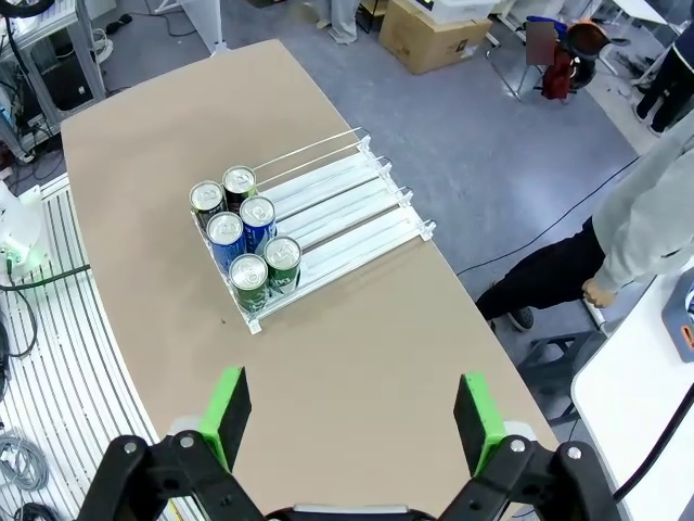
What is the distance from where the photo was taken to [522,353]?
1672mm

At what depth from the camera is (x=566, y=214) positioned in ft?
6.41

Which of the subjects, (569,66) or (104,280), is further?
(569,66)

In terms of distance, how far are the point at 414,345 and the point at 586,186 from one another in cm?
214.4

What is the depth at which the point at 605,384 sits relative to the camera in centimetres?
69.8

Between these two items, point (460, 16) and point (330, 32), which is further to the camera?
point (330, 32)

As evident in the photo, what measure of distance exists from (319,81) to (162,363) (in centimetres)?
187.2

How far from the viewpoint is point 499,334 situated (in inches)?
66.48

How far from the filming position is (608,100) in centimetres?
259.9

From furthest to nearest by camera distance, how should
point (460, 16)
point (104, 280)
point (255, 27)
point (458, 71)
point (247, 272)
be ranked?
point (458, 71)
point (255, 27)
point (460, 16)
point (104, 280)
point (247, 272)

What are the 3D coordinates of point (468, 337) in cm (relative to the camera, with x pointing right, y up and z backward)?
(22.2, -12.1, -67.5)

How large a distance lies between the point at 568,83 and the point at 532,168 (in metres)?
0.71

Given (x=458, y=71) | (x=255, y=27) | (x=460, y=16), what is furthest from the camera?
(x=458, y=71)

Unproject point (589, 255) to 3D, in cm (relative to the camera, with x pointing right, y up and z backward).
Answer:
(65.8, 3.9, -91.5)

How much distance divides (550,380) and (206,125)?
145.3cm

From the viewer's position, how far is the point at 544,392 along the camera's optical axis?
5.165ft

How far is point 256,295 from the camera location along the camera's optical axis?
1.746ft

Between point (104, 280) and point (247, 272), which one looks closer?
point (247, 272)

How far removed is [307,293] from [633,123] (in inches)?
136.38

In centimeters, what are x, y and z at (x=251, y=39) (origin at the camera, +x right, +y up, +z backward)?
(-58.5, 141.8, -206.9)

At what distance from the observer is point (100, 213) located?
0.65 meters

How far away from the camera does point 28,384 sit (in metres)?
0.62

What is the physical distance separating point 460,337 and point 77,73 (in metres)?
2.12
